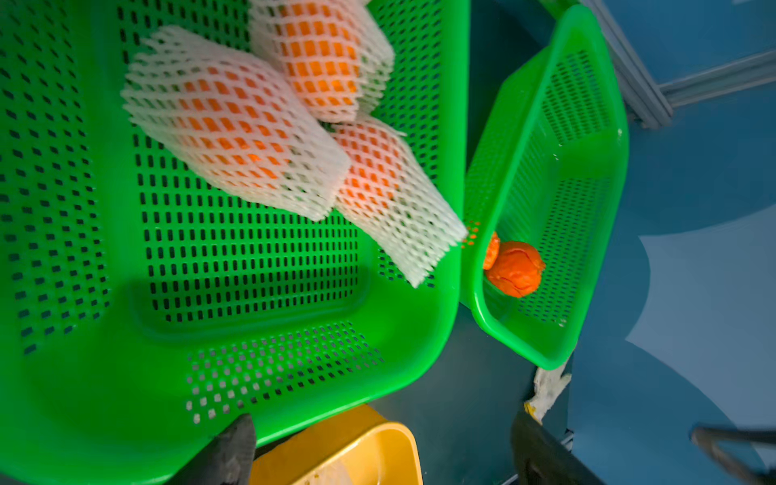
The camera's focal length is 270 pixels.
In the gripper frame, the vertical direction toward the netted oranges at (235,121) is up.
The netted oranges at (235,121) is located 16.1 centimetres from the end effector's fingertips.
